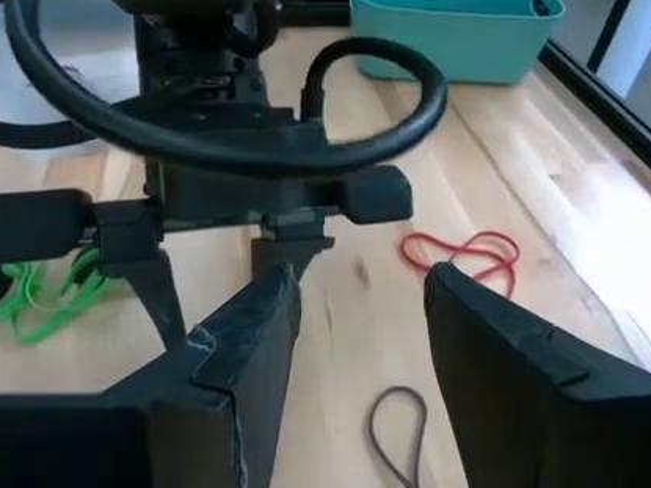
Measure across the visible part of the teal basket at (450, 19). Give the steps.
Actual span ≈ 18.9 cm
Edge pixels: (350, 15), (553, 30)
Span in the image = √((553 − 350)² + (30 − 15)²) = 204 px
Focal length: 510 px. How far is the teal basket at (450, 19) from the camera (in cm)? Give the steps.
Distance from the camera = focal length × actual span ÷ span in the image = 510 × 18.9 ÷ 204 = 47.2 cm
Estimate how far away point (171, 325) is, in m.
0.225
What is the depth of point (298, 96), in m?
0.482
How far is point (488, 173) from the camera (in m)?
0.413
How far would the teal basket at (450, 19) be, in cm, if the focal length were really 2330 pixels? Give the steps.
Distance from the camera = focal length × actual span ÷ span in the image = 2330 × 18.9 ÷ 204 = 215.9 cm
